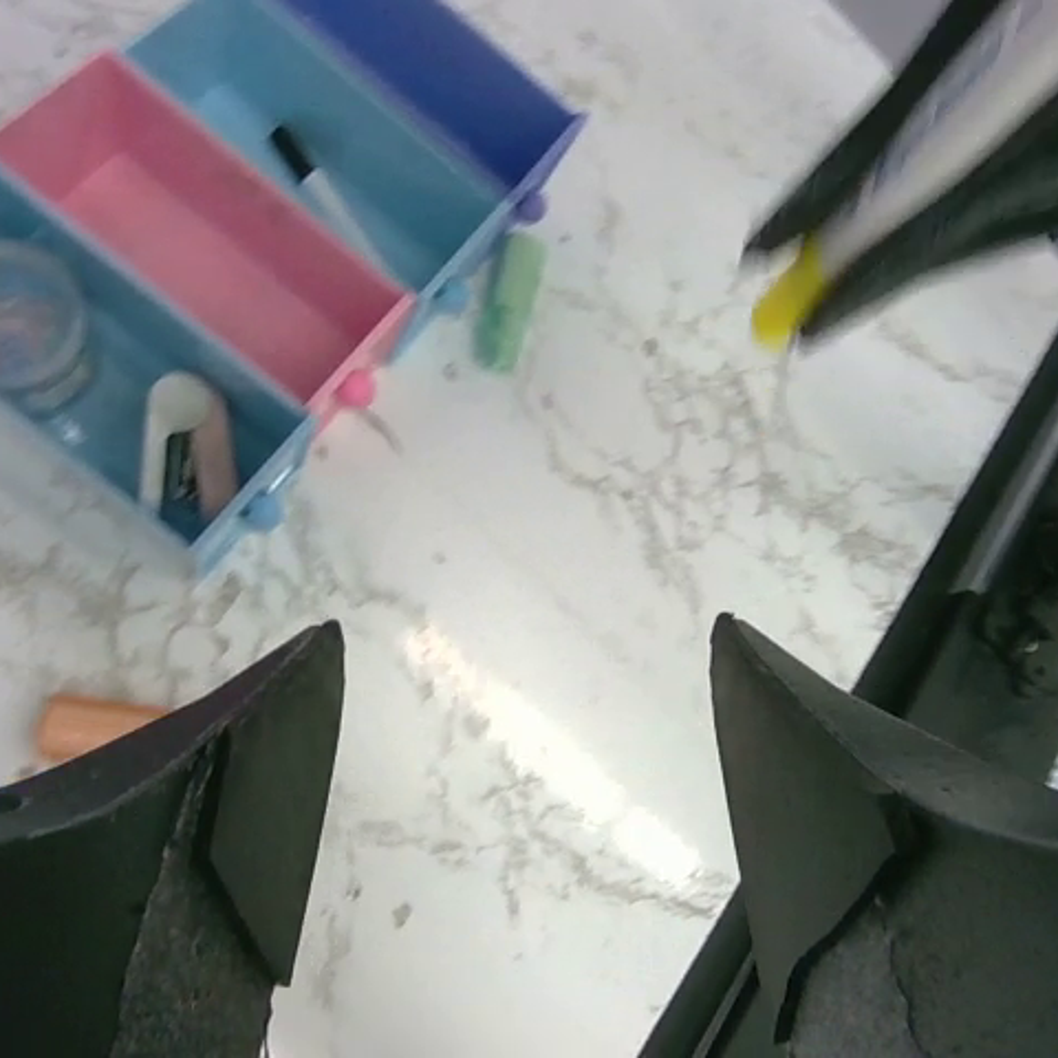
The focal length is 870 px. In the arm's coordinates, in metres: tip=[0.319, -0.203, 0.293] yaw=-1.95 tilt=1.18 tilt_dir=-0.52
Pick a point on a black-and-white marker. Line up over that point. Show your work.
Black-and-white marker: pixel (311, 186)
Spot straight below the gripper: (338, 730)
Gap right in the picture ≈ -0.033 m
Gap up in the picture ≈ 0.277 m
Picture right, in the arm's axes = (cos(yaw), sin(yaw)) = (cos(-1.95), sin(-1.95)) = (-0.370, -0.929)
Picture up, in the arm's axes = (-sin(yaw), cos(yaw)) = (0.929, -0.370)
Move = gap right × picture right + gap up × picture up = -0.033 × (-0.370, -0.929) + 0.277 × (0.929, -0.370) = (0.270, -0.072) m
New position = tip + move = (0.319, -0.203) + (0.270, -0.072) = (0.589, -0.275) m
Distance to move = √(0.270² + (-0.072)²) = 0.279 m
Lined up to begin with (within 0.02 m)? 0.279 ≥ 0.02, so no
